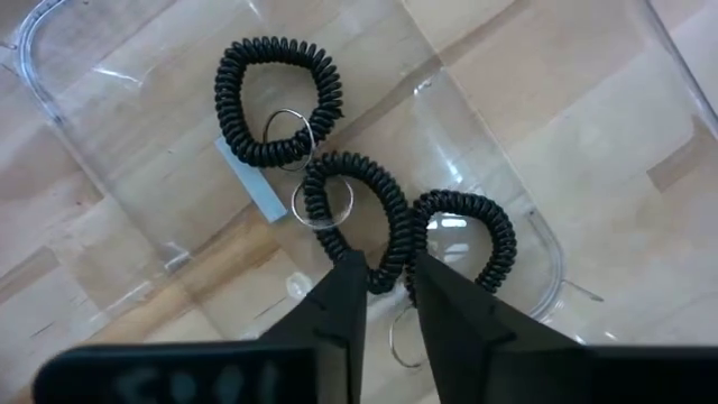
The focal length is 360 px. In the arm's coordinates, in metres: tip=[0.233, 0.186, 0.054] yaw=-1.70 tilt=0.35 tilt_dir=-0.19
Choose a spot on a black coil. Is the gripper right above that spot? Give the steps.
Black coil: pixel (275, 153)
Going straight down, the gripper lands at: (386, 254)
Gap right in the picture ~ -0.042 m
Gap up in the picture ~ 0.040 m
Picture right, in the arm's axes = (cos(yaw), sin(yaw)) = (cos(-1.70), sin(-1.70)) = (-0.129, -0.992)
Picture up, in the arm's axes = (-sin(yaw), cos(yaw)) = (0.992, -0.129)
Move = gap right * picture right + gap up * picture up = -0.042 * (-0.129, -0.992) + 0.040 * (0.992, -0.129) = (0.045, 0.037) m
Target = tip + move = (0.233, 0.186) + (0.045, 0.037) = (0.278, 0.223) m
Distance to move = sqrt(0.045**2 + 0.037**2) = 0.058 m
Lined up (within 0.02 m)? 0.058 >= 0.02, so no
